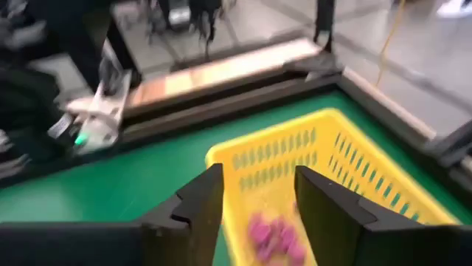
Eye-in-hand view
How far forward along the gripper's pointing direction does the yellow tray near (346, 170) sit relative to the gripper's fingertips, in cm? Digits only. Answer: 7
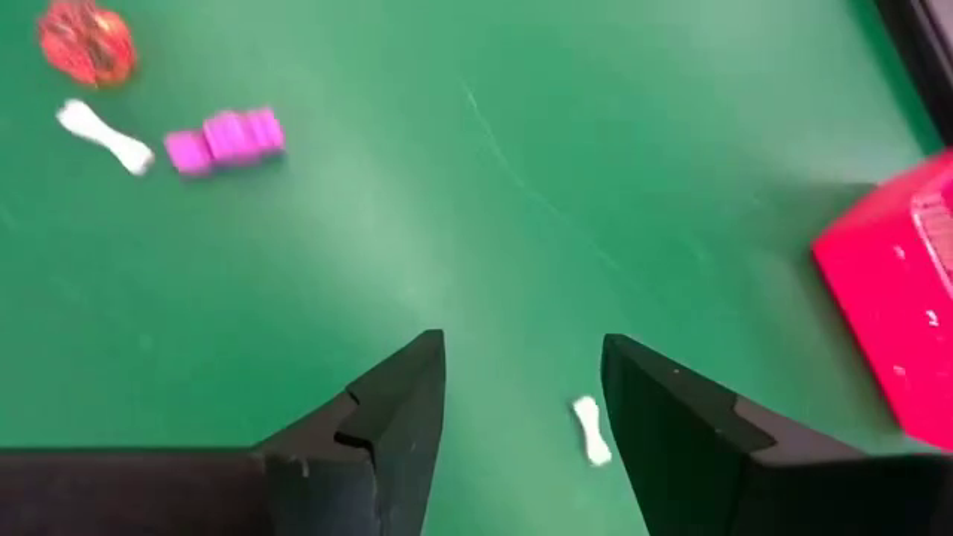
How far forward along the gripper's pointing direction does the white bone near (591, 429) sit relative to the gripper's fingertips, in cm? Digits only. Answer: 7
